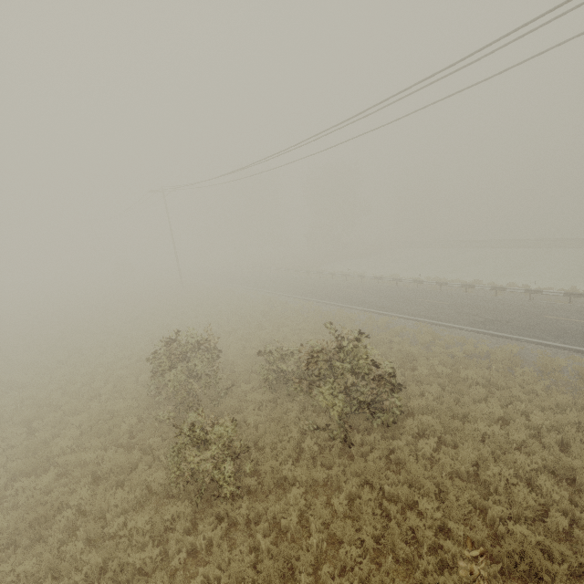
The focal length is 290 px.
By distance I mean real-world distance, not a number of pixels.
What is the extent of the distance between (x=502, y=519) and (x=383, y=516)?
103 inches

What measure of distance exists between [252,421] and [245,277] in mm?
30245

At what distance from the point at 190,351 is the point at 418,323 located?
13493 mm

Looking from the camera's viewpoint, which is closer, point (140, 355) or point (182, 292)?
point (140, 355)

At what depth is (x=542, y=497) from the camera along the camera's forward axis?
6.65m

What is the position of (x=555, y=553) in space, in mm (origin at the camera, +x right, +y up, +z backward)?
(5011, -4977, -5559)

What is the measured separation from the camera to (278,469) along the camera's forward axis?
831cm

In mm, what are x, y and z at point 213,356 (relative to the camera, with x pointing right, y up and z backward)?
(-3284, -2676, -12148)

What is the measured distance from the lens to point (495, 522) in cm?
663

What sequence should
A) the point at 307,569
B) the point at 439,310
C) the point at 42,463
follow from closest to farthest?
1. the point at 307,569
2. the point at 42,463
3. the point at 439,310

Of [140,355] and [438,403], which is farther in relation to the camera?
[140,355]

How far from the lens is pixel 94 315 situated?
2788 cm

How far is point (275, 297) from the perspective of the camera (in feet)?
92.6

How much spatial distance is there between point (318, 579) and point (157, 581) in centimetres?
332

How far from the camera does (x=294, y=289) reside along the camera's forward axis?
2994 centimetres

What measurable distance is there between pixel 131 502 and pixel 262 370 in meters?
5.67

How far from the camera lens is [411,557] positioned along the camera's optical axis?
605 cm

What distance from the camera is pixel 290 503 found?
714 centimetres

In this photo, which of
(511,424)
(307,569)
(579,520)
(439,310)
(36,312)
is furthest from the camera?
(36,312)

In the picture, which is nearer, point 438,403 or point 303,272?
point 438,403
